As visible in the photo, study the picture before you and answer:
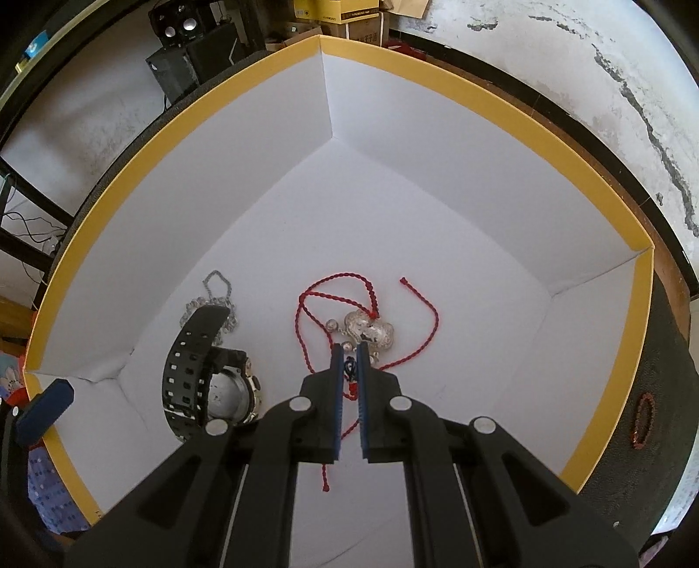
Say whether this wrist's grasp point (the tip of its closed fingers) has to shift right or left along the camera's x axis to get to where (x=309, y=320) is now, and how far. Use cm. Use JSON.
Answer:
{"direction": "left", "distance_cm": 2.9}

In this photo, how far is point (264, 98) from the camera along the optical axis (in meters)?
0.134

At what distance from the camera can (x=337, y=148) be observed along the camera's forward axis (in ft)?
0.702

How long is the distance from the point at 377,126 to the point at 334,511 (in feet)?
0.908

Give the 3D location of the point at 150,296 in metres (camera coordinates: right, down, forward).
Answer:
(-0.152, 0.008, 0.160)

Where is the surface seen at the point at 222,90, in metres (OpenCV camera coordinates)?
(-0.072, -0.109, 0.107)

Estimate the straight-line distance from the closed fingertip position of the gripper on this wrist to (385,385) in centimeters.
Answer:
3.9

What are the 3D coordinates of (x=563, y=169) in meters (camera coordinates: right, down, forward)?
(0.108, -0.060, 0.095)

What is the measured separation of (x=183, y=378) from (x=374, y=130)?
0.203 meters

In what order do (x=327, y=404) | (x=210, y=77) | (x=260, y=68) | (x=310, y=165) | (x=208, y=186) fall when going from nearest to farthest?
(x=327, y=404)
(x=260, y=68)
(x=208, y=186)
(x=310, y=165)
(x=210, y=77)

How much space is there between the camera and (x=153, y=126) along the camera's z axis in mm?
256

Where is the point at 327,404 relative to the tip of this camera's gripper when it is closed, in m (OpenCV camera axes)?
(-0.009, 0.002, -0.047)

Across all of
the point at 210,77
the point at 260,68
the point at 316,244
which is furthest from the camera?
the point at 210,77

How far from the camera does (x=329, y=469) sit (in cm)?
14.6

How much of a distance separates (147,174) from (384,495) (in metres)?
0.245

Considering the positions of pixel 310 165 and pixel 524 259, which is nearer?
pixel 524 259

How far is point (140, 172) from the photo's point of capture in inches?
3.95

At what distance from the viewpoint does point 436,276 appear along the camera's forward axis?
0.180m

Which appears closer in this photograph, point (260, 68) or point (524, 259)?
point (260, 68)

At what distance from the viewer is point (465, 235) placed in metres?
0.186

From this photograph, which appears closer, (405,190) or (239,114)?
(239,114)

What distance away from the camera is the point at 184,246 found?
0.165 m

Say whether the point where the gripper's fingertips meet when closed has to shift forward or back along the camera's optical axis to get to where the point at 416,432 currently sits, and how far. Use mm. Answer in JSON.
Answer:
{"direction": "back", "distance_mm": 64}

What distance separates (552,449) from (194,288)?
245mm

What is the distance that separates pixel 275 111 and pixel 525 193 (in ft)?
0.554

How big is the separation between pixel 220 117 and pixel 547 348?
24.9cm

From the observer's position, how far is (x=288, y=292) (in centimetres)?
18.0
